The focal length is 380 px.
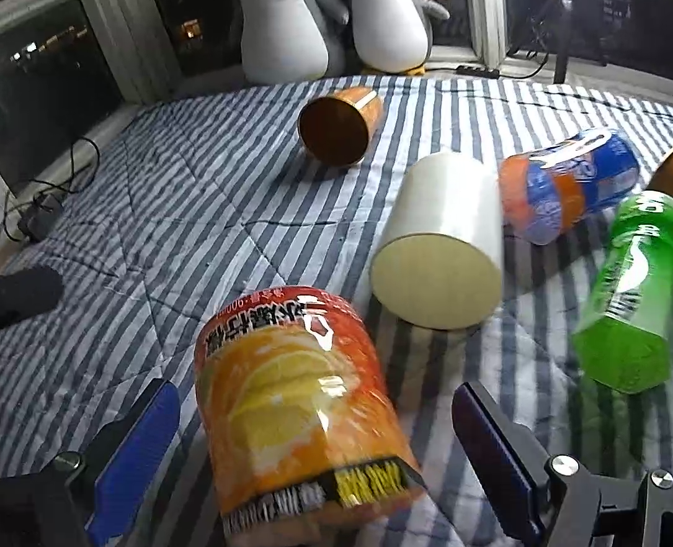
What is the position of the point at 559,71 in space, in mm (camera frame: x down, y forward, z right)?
(-291, 431, 328)

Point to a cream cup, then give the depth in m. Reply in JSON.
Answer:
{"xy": [440, 246], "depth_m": 0.186}

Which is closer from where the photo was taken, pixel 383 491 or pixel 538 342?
pixel 383 491

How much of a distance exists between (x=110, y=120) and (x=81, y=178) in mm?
279

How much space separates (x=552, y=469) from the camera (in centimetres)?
6.8

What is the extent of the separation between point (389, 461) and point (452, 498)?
0.078 meters

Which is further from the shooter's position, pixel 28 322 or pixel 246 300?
pixel 28 322

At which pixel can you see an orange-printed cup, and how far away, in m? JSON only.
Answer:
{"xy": [301, 420], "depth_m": 0.119}

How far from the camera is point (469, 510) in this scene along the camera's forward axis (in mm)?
154

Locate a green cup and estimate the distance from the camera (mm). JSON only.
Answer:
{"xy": [636, 283], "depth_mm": 154}

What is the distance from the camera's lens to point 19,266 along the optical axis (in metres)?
0.394

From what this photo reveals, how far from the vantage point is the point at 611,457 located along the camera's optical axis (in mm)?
149

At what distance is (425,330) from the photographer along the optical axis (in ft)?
0.757

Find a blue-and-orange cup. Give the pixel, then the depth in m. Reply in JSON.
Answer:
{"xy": [570, 187], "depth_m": 0.219}

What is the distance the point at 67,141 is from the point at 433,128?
729 mm

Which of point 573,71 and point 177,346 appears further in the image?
point 573,71

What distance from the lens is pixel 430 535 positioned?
0.149 m

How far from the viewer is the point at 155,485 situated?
185 mm

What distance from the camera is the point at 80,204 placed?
46.1cm

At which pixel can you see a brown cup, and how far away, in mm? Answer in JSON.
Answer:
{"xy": [338, 128], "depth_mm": 357}

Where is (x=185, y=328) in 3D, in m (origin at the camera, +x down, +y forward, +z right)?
(0.040, 0.266, -0.111)

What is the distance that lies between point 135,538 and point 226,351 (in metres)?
0.146
